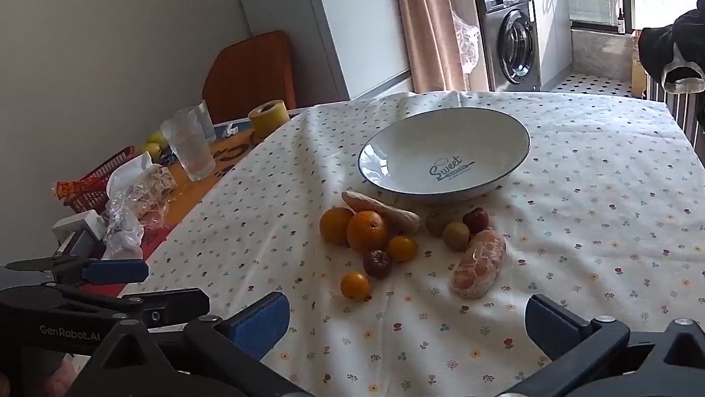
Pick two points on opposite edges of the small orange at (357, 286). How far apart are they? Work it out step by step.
Physical size ≈ 2.8 cm
Edges: (340, 281), (370, 291)
Apparent size = √((370 - 340)² + (291 - 281)²) = 32 px
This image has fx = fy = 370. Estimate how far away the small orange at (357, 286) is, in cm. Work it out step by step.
Distance from the camera = focal length × physical size / apparent size = 370 × 2.8 / 32 = 32.4 cm
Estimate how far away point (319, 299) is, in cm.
31.9
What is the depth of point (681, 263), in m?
0.262
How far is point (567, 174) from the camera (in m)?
0.402
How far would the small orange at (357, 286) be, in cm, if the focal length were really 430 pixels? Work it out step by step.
Distance from the camera = focal length × physical size / apparent size = 430 × 2.8 / 32 = 37.6 cm
